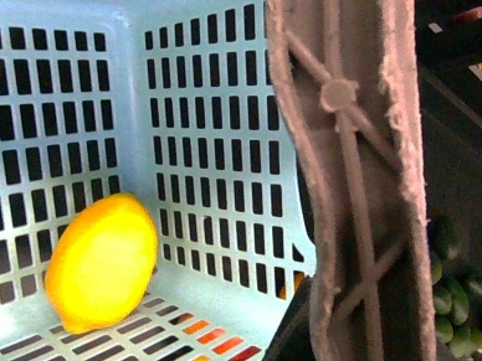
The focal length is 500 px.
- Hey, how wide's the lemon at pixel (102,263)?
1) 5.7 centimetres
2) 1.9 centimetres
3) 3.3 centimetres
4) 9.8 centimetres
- 1) 5.7 centimetres
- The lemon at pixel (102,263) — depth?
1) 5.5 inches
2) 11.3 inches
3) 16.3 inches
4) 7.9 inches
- 2) 11.3 inches
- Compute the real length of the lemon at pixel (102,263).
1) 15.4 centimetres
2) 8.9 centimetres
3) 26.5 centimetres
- 2) 8.9 centimetres
